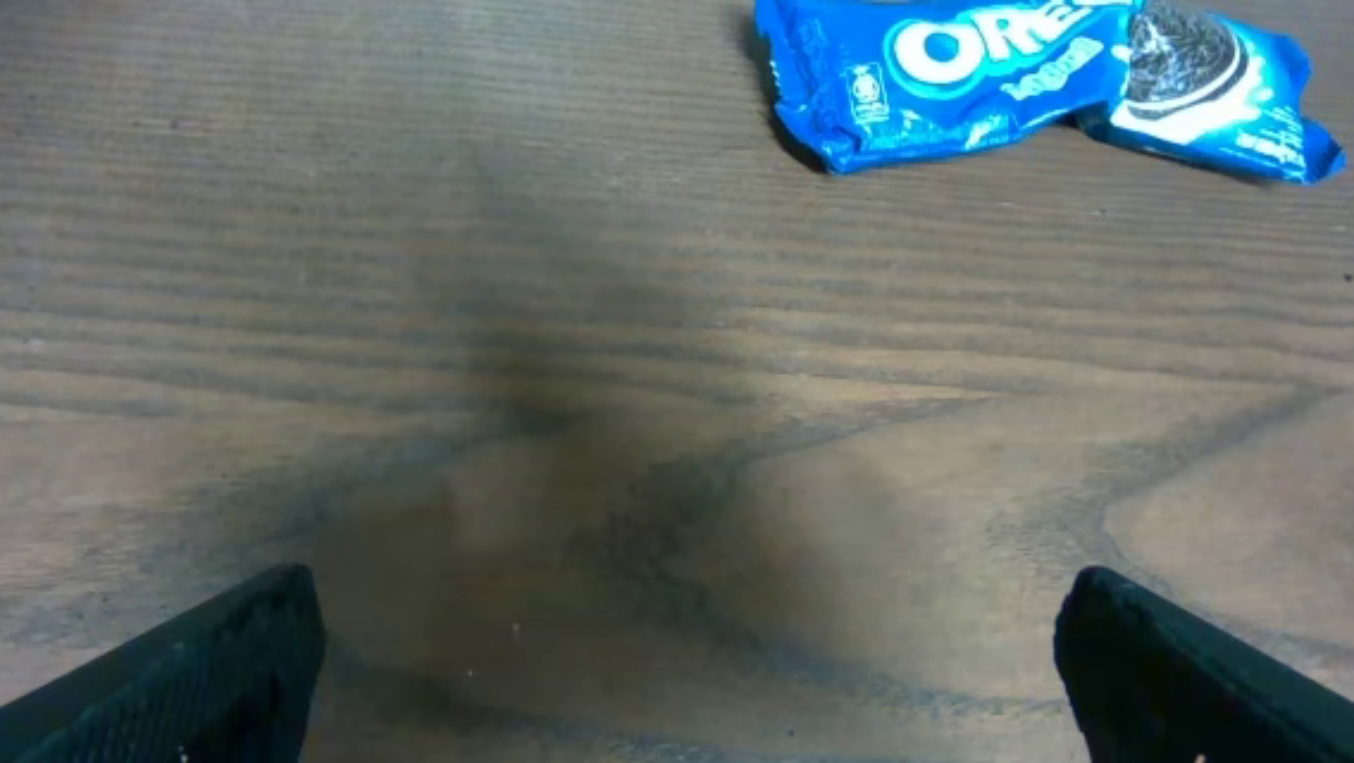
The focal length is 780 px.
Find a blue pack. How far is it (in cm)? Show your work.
Pixel: (914, 79)
Edges: (775, 79), (1126, 79)
Apparent size = 1126 − 775 = 351 px
Real size ≈ 10.6 cm
Distance from the camera = focal length × real size ÷ apparent size = 780 × 10.6 ÷ 351 = 23.6 cm
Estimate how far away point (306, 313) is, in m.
0.182
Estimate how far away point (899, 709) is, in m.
0.168
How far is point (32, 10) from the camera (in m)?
0.203
